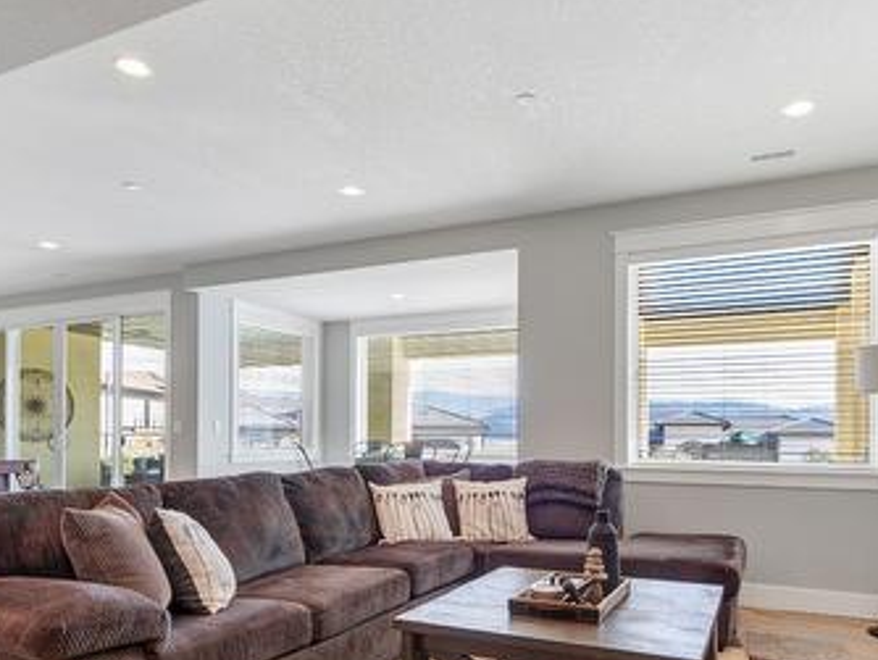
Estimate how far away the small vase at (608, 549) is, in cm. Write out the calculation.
Edges: (597, 505), (608, 593)
Physical size ≈ 31.8 cm
Apparent size = √((608 - 597)² + (593 - 505)²) = 89 px
Focal length ≈ 650 px
Distance = focal length · physical size / apparent size = 650 · 31.8 / 89 = 232.2 cm
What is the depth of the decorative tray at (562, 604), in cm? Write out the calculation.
Edges: (508, 606), (628, 596)
Physical size ≈ 38.8 cm
Apparent size = √((628 - 508)² + (606 - 596)²) = 120 px
Distance = focal length · physical size / apparent size = 650 · 38.8 / 120 = 210.2 cm
